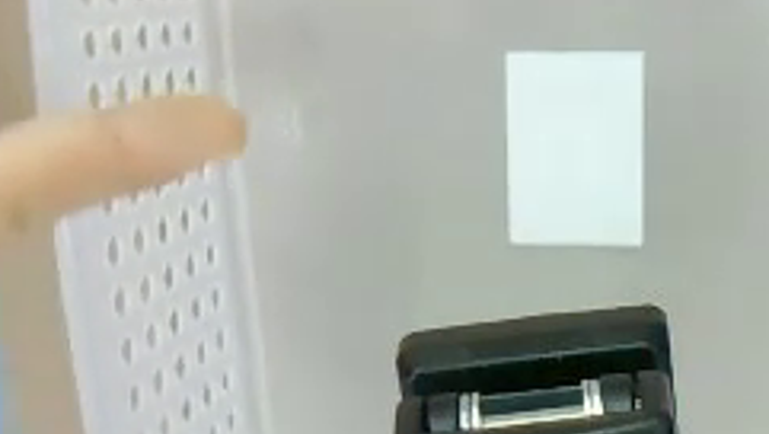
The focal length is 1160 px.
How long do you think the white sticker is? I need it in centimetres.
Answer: 5.0
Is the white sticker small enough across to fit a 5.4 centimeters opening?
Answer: yep
